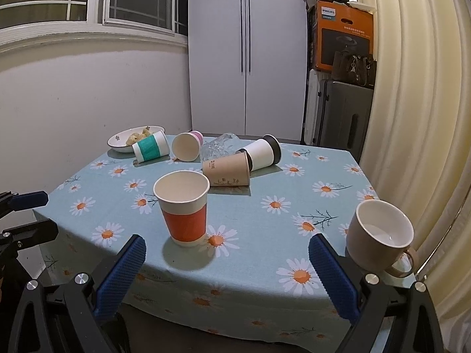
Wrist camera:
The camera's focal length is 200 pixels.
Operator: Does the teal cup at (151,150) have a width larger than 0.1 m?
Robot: no
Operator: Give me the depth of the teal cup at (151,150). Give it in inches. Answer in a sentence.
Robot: Looking through the camera, the teal cup at (151,150) is about 19.9 in away.
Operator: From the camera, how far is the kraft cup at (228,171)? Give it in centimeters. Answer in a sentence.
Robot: The kraft cup at (228,171) sits 38.1 cm from the camera.
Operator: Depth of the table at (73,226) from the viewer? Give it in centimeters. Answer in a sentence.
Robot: The table at (73,226) sits 30.1 cm from the camera.
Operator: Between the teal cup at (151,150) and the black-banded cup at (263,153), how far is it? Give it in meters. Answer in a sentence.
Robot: The distance separating the black-banded cup at (263,153) and the teal cup at (151,150) is roughly 0.287 m.
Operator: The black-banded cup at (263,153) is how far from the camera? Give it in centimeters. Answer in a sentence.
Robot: The z-distance from the camera to the black-banded cup at (263,153) is 44.5 cm.
